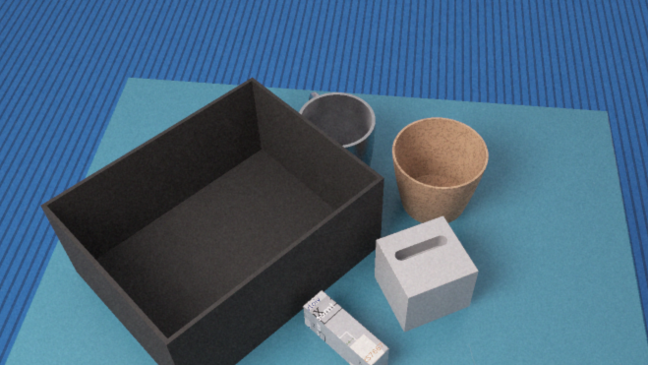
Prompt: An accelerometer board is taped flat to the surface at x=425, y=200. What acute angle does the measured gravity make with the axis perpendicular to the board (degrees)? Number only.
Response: 81

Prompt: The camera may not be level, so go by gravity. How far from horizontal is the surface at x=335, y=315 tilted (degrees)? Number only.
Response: 0

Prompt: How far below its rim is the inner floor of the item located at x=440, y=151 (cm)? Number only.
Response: 8.9

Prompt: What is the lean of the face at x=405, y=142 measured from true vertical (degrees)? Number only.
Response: 8

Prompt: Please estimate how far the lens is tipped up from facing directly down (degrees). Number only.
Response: 40

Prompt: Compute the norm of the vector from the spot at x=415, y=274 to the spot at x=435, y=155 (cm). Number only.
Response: 21.7

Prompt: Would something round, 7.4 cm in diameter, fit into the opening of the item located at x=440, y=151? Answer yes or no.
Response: Yes

